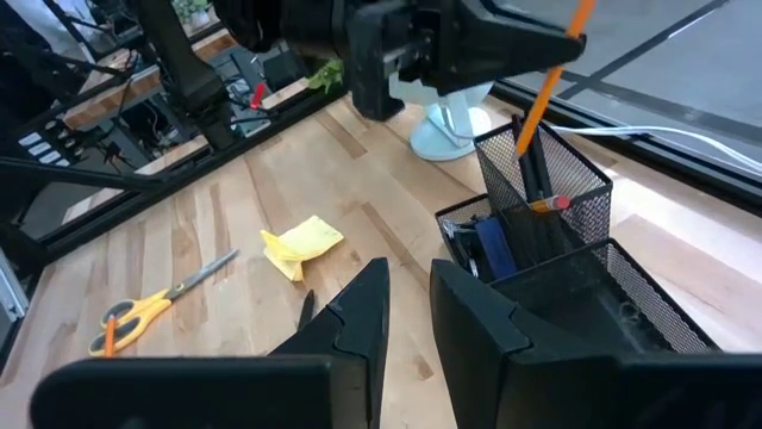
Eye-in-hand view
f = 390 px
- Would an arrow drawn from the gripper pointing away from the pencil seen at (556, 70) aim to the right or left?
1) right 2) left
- 2
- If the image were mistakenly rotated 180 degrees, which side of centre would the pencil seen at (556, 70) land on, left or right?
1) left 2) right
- 1
